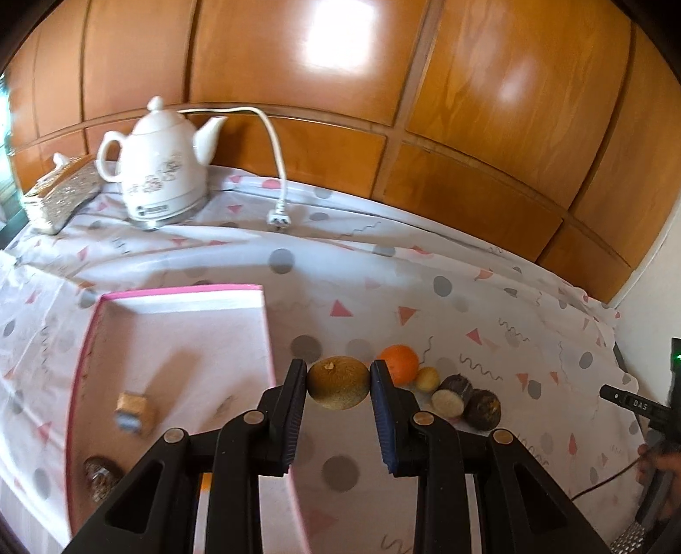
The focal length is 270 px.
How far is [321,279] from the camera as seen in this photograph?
319 millimetres

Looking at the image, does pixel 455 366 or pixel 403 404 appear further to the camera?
pixel 455 366

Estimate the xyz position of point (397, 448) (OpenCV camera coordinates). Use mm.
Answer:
(16, 48, 63)

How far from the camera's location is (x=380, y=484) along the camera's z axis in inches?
6.49

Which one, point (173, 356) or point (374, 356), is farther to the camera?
point (374, 356)

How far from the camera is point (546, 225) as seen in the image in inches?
16.27

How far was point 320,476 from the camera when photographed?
0.162 meters

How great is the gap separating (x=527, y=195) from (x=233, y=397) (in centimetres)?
54.2

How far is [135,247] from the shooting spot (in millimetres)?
285

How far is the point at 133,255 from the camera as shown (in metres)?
0.274

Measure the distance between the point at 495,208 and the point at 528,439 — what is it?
385 millimetres

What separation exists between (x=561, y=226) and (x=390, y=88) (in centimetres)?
42.4

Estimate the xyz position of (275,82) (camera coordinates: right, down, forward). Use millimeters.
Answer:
(-101, -312, 335)

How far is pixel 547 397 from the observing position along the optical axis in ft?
0.851

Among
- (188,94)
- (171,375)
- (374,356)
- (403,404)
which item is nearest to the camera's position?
(403,404)

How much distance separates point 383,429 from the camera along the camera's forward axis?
0.076 metres

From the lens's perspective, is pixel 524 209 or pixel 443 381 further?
pixel 524 209

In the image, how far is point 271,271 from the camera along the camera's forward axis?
0.308 metres

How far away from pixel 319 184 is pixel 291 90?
0.175 meters

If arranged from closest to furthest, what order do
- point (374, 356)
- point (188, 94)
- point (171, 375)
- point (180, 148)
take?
point (171, 375)
point (374, 356)
point (180, 148)
point (188, 94)

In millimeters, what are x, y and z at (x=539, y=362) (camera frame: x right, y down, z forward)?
(301, 122, 304)

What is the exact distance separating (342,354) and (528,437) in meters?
0.251
